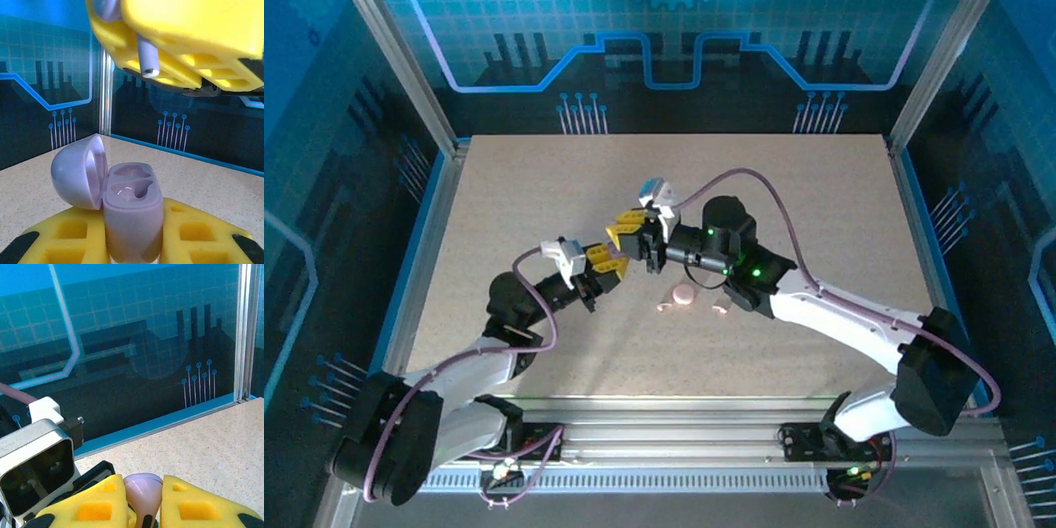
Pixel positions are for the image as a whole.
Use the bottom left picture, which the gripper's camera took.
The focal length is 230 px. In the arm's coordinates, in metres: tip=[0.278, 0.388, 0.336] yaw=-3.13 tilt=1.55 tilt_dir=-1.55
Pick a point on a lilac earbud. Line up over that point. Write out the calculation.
Lilac earbud: at (143, 498)
Where the gripper would land: (144, 489)
Offset right in the picture ≈ 0.001 m
Offset up in the picture ≈ -0.011 m
Picture right, in the arm's axes = (cos(yaw), sin(yaw)) = (cos(-3.13), sin(-3.13)) = (-1.000, -0.012)
Picture up, in the arm's axes = (-sin(yaw), cos(yaw)) = (0.012, -1.000)
Move = offset right * picture right + offset up * picture up = 0.001 * (-1.000, -0.012) + (-0.011) * (0.012, -1.000) = (-0.001, 0.011) m
New position = tip + move = (0.278, 0.388) + (-0.001, 0.011) = (0.277, 0.399) m
Length of the move = sqrt((-0.001)^2 + 0.011^2) = 0.011 m
Lined up before the move (within 0.02 m)? 0.011 < 0.02, so yes
